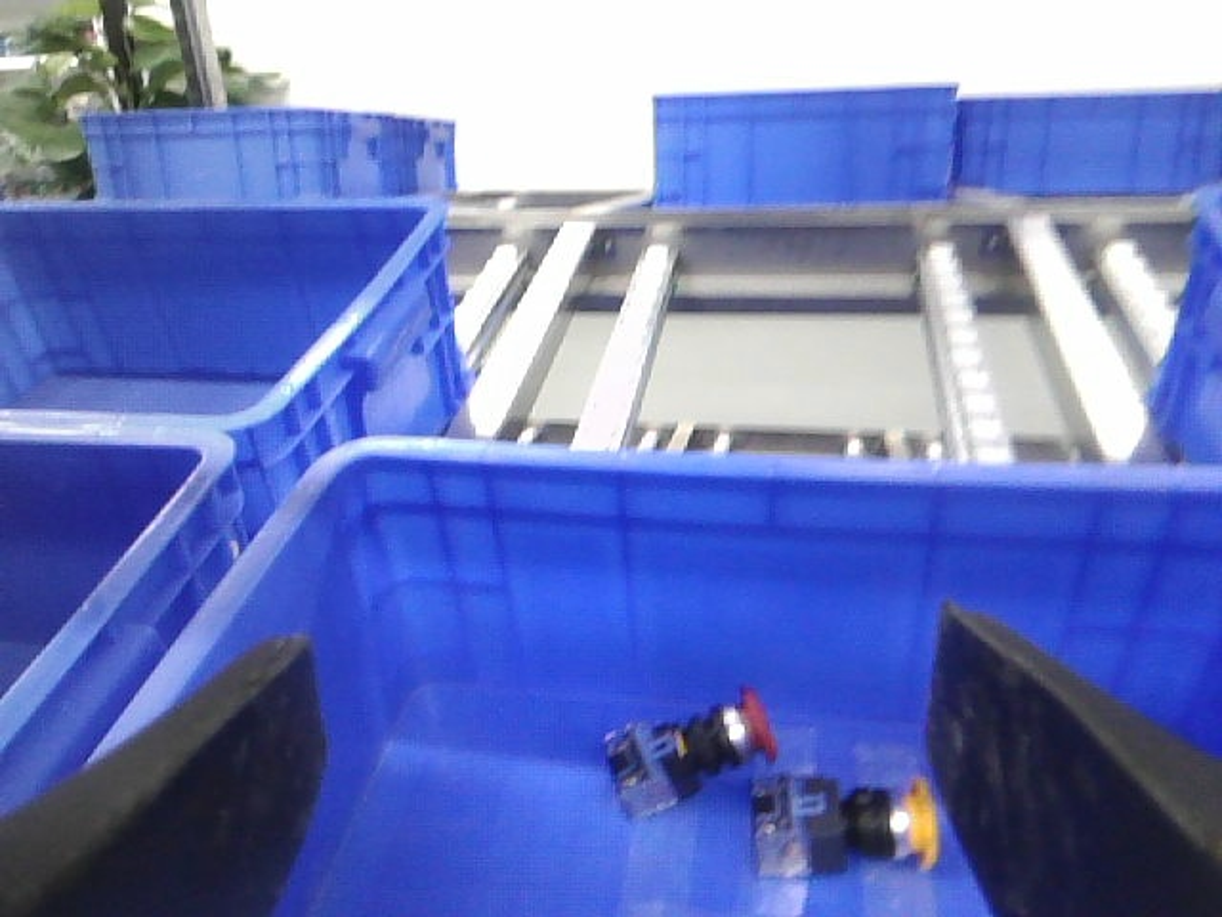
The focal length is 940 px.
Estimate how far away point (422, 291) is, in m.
0.677
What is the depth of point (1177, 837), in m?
0.069
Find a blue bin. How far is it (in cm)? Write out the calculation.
Position in the image: (854, 144)
Opposite edges: (656, 153), (953, 143)
Size in pixels = √((953 − 656)² + (153 − 143)²) = 297 px
Actual size ≈ 42.0 cm
Depth = focal length × actual size / size in pixels = 940 × 42.0 / 297 = 132.9 cm
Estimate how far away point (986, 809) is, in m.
0.102
